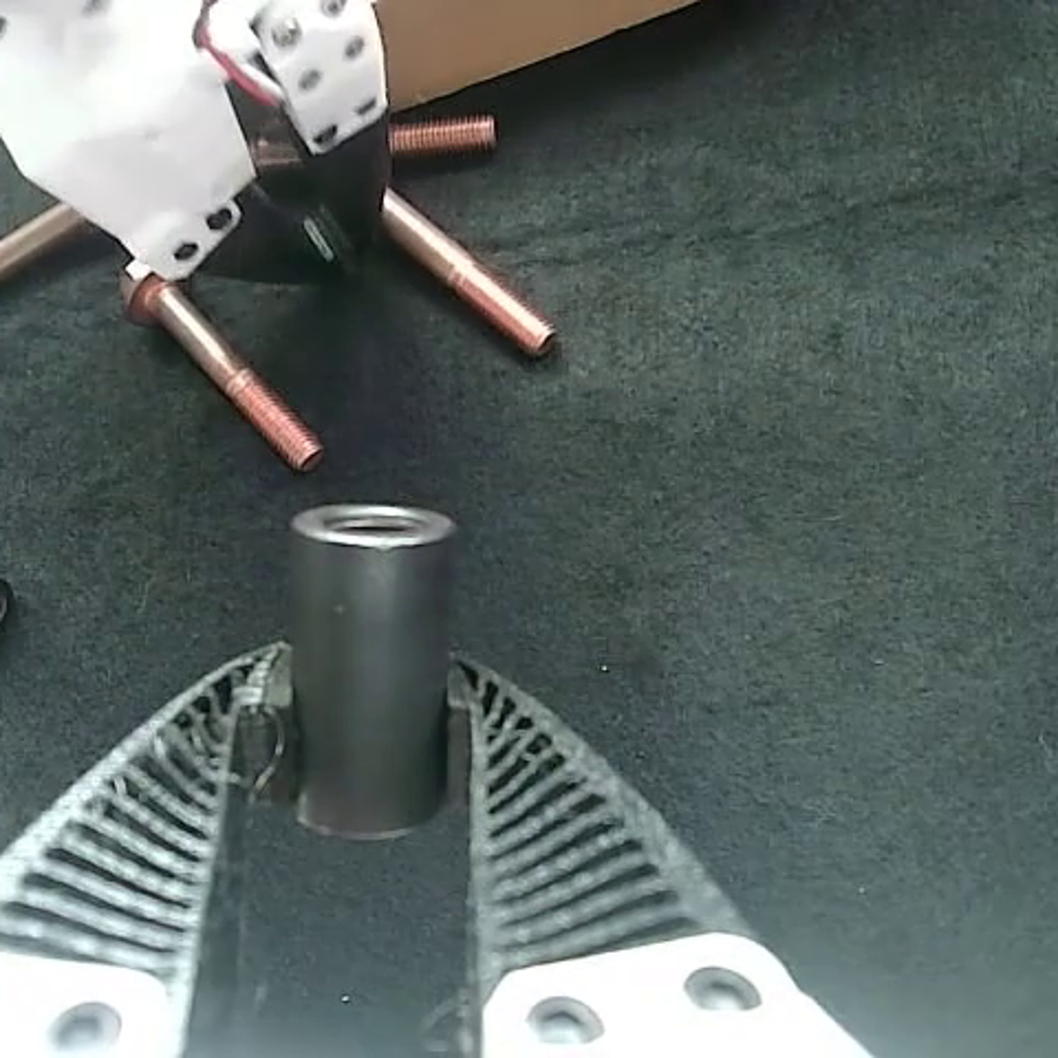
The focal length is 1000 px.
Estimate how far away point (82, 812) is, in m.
0.10
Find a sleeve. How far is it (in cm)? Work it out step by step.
Pixel: (366, 596)
Edges: (291, 669), (447, 672)
Size in the image = sqrt((447 - 291)**2 + (672 - 669)**2) = 156 px
Physical size ~ 1.9 cm
Distance = focal length * physical size / size in the image = 1000 * 1.9 / 156 = 12.2 cm
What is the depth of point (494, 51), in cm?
26.4
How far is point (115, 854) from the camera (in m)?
0.09
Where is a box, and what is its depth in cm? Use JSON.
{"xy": [508, 34], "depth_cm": 25.9}
